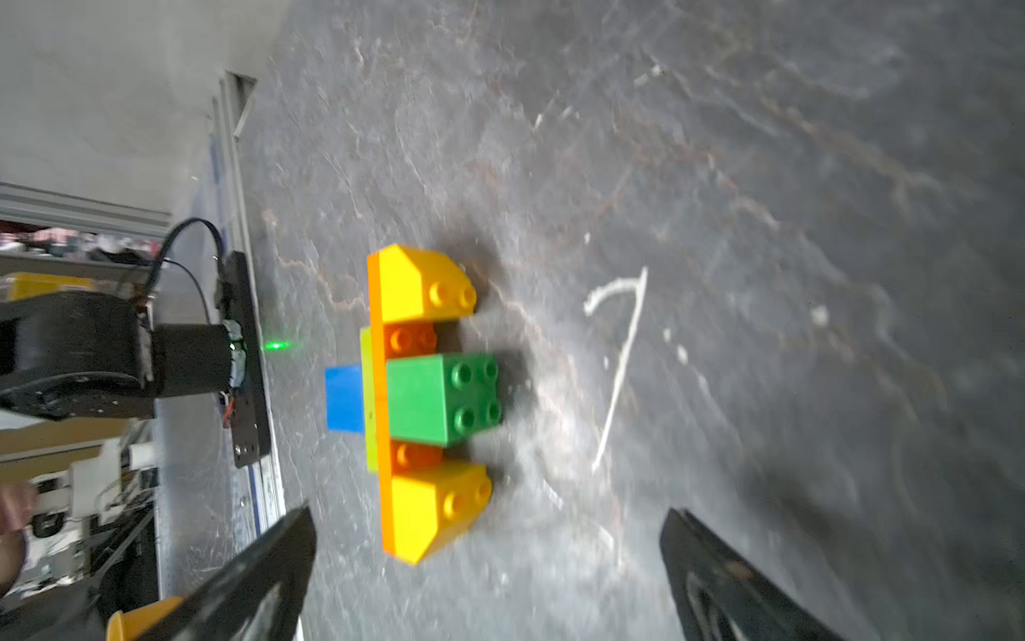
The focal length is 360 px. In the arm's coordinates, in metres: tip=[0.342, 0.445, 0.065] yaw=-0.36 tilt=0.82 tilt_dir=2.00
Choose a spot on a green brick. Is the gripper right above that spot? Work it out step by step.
Green brick: at (443, 399)
Where the gripper would land: (577, 475)
Offset right in the image: about -0.041 m
Offset up in the image: about 0.026 m
Image right, in the arm's axes = (cos(yaw), sin(yaw)) = (cos(-0.36), sin(-0.36)) = (0.936, -0.352)
Image up, in the arm's axes = (-sin(yaw), cos(yaw)) = (0.352, 0.936)
Move = offset right * image right + offset up * image up = -0.041 * (0.936, -0.352) + 0.026 * (0.352, 0.936) = (-0.029, 0.039) m
New position = tip + move = (0.342, 0.445) + (-0.029, 0.039) = (0.313, 0.484) m
Distance to move = sqrt((-0.029)^2 + 0.039^2) = 0.049 m
Lined up (within 0.02 m)? 0.049 >= 0.02, so no
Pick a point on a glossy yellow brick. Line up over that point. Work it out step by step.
Glossy yellow brick: at (439, 497)
Where the gripper would land: (577, 475)
Offset right in the image: about -0.046 m
Offset up in the image: about -0.010 m
Image right, in the arm's axes = (cos(yaw), sin(yaw)) = (cos(-0.36), sin(-0.36)) = (0.936, -0.352)
Image up, in the arm's axes = (-sin(yaw), cos(yaw)) = (0.352, 0.936)
Move = offset right * image right + offset up * image up = -0.046 * (0.936, -0.352) + (-0.010) * (0.352, 0.936) = (-0.047, 0.007) m
New position = tip + move = (0.342, 0.445) + (-0.047, 0.007) = (0.295, 0.452) m
Distance to move = sqrt((-0.047)^2 + 0.007^2) = 0.048 m
Lined up before the move (within 0.02 m)? 0.048 >= 0.02, so no
